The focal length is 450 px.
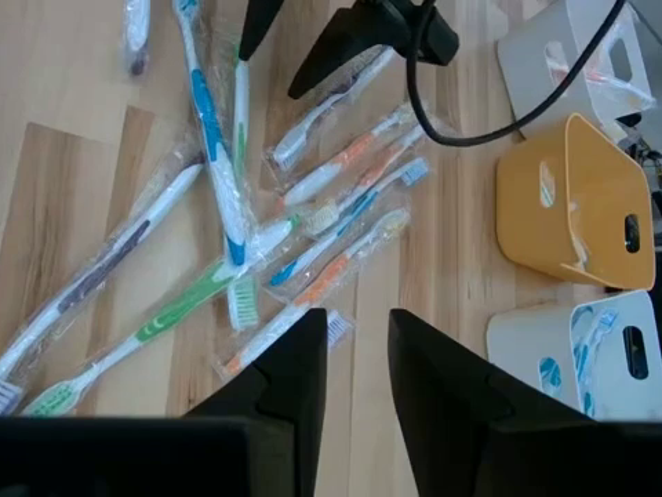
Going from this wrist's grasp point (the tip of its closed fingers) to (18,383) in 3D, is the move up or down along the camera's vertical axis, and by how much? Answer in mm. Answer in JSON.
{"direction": "down", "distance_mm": 41}

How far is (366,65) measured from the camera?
1.185 feet

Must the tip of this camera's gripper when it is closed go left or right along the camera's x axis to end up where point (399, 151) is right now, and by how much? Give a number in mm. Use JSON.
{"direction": "right", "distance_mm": 49}

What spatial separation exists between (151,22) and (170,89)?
3.9 cm

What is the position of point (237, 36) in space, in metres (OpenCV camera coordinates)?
(-0.061, -0.139, 0.292)

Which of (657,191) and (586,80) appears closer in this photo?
(586,80)

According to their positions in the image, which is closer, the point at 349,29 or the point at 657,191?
the point at 349,29

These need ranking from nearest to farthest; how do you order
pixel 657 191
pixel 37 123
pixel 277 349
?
1. pixel 277 349
2. pixel 37 123
3. pixel 657 191

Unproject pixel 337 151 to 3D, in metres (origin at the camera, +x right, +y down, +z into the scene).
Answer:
(0.004, -0.073, 0.336)

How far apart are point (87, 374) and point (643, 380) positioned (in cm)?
53.3

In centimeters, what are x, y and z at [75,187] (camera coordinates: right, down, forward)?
(-12.9, -3.1, 22.0)

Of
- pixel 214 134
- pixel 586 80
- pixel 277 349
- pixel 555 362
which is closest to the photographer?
pixel 277 349

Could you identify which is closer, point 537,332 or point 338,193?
point 338,193

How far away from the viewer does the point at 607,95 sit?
1.670 feet

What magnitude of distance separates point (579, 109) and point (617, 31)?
179 mm

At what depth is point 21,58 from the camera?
212 millimetres

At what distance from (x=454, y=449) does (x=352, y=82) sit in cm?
32.1

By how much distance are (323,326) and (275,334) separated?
0.611ft

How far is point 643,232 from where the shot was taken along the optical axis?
0.535 m

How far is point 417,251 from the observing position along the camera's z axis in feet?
1.245

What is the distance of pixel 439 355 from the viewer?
7.9 centimetres

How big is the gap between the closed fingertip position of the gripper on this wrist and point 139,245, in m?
0.168

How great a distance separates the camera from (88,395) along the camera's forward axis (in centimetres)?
21.1

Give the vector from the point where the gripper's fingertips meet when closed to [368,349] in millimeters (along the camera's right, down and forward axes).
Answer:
(21, 56, 222)

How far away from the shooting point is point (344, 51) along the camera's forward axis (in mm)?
276

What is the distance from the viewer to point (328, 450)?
0.296 metres

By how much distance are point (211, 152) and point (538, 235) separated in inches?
12.53
